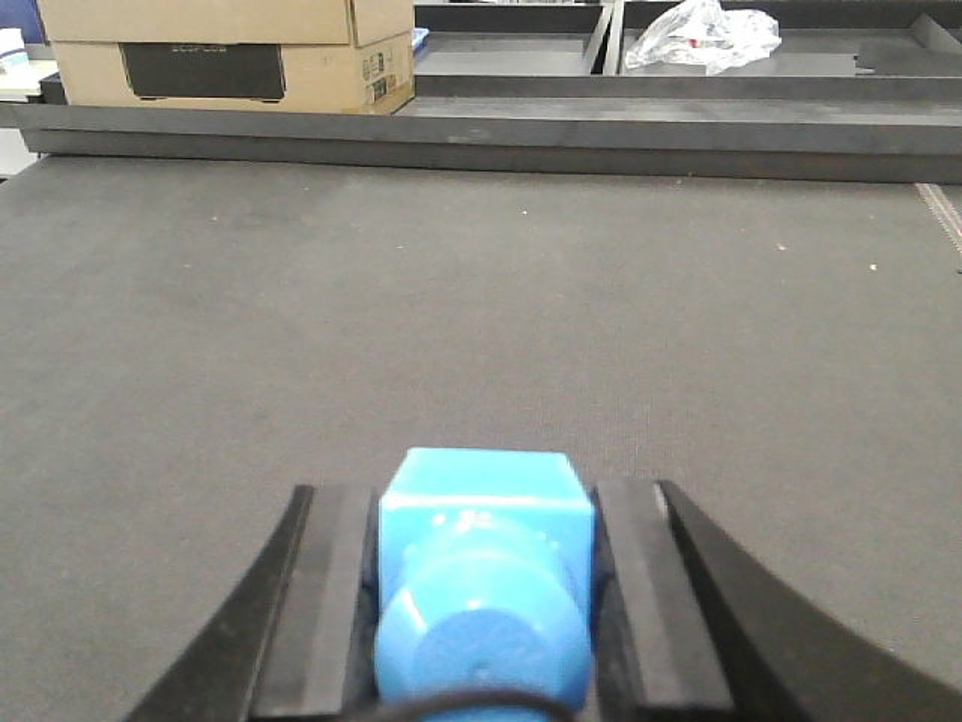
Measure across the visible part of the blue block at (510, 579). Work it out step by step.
Physical size ≈ 2.9 cm
Opposite edges: (379, 576), (593, 581)
Size in the image = √((593 − 379)² + (581 − 576)²) = 214 px
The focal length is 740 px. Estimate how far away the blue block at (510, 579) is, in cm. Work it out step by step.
Distance from the camera = focal length × physical size / size in the image = 740 × 2.9 / 214 = 10.0 cm
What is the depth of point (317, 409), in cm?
66.0
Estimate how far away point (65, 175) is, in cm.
111.4
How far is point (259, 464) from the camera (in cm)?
60.8
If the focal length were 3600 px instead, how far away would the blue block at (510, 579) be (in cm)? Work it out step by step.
Distance from the camera = focal length × physical size / size in the image = 3600 × 2.9 / 214 = 48.8 cm
